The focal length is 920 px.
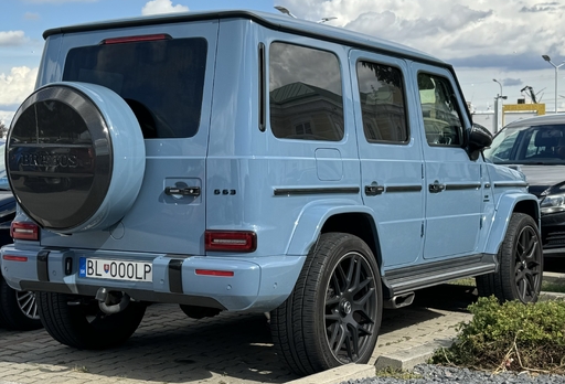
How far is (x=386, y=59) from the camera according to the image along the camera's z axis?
6761 millimetres

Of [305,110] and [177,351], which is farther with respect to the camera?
[177,351]

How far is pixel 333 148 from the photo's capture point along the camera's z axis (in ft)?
19.4

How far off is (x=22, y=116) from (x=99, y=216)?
853 millimetres

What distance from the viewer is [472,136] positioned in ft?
24.8

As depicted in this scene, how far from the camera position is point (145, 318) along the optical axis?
8176 millimetres

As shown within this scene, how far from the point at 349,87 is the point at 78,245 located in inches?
81.1

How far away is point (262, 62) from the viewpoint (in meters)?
5.45

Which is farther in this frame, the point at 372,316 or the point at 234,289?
the point at 372,316

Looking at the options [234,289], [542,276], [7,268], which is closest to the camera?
[234,289]

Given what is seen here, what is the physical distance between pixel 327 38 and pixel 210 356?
239 centimetres

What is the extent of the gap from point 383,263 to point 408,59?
5.68ft

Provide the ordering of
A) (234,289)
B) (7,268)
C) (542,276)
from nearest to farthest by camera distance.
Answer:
(234,289), (7,268), (542,276)

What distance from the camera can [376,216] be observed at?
6196 mm

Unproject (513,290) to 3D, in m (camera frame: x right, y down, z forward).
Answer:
(1.96, 0.84, 7.89)

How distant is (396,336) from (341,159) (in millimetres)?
2016

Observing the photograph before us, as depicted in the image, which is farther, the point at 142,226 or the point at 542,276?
the point at 542,276

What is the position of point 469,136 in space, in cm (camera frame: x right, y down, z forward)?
(153, -46, 762)

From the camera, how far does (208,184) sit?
17.5 ft

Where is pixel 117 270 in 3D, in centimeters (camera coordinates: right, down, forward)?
(-100, 48, 555)

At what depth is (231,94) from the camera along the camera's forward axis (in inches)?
210

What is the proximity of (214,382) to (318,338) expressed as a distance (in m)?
0.83

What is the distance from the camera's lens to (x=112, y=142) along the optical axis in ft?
17.4
